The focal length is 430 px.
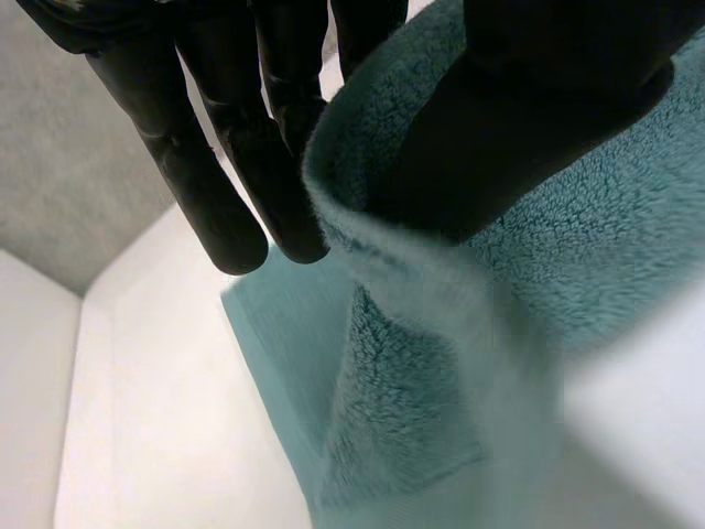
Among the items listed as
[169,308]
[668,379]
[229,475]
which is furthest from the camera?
[169,308]

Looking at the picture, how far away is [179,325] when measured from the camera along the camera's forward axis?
422 mm

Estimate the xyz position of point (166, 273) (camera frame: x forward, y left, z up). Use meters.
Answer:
(0.520, 0.225, -0.007)

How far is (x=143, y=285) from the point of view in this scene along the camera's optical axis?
535 millimetres

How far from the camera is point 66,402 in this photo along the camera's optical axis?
17.63 inches

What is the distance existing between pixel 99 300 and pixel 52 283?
9.0cm

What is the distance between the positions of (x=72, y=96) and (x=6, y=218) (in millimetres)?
191

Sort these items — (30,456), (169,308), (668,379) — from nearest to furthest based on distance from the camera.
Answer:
1. (668,379)
2. (30,456)
3. (169,308)

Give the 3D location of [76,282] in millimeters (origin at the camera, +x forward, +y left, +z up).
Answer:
(652, 421, -22)

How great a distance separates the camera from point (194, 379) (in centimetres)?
35.0

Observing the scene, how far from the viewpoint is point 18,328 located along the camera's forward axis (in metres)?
0.478

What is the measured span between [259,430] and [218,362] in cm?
9.1

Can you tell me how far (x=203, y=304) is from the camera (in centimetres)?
42.4

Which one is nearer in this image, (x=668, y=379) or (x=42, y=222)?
(x=668, y=379)

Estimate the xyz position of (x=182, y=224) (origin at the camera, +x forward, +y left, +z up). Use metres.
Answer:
(0.595, 0.236, 0.061)

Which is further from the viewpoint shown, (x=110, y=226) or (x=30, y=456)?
(x=110, y=226)

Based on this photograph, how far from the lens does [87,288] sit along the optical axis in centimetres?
65.6

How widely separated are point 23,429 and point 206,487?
0.760 feet

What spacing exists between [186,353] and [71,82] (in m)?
0.426

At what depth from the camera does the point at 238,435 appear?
28.3 cm

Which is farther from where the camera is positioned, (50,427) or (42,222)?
(42,222)

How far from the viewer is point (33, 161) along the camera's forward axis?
0.575 metres

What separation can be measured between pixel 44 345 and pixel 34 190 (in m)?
0.234
